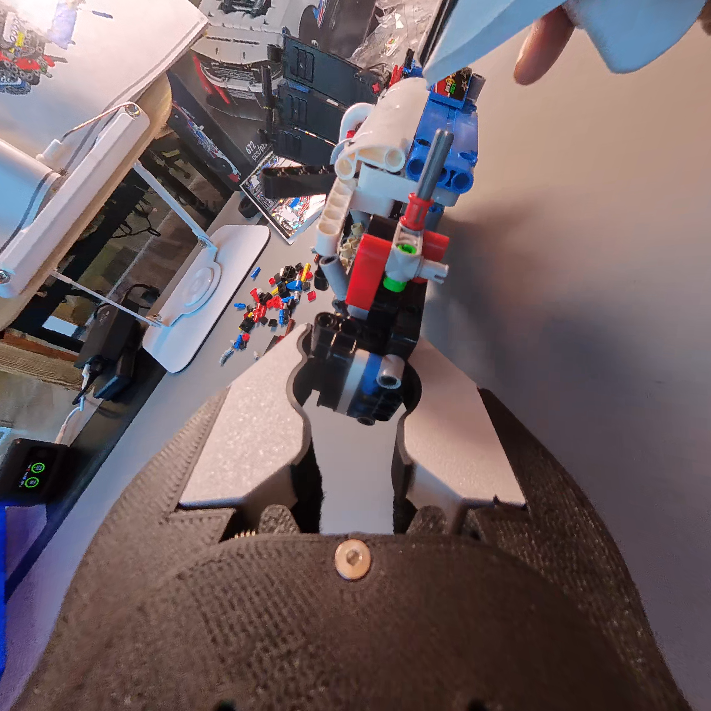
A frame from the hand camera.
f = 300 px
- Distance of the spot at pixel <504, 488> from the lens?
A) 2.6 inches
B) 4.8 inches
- A) 2.6 inches
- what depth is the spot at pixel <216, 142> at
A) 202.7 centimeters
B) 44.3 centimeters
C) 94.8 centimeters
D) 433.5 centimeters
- B) 44.3 centimeters
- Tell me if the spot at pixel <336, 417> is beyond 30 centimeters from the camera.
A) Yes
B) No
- B) No
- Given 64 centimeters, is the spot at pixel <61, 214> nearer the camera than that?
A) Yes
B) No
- A) Yes
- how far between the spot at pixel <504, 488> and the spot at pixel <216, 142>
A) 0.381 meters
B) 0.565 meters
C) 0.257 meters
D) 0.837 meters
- B) 0.565 meters
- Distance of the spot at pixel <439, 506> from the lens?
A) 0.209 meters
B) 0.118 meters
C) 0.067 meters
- C) 0.067 meters
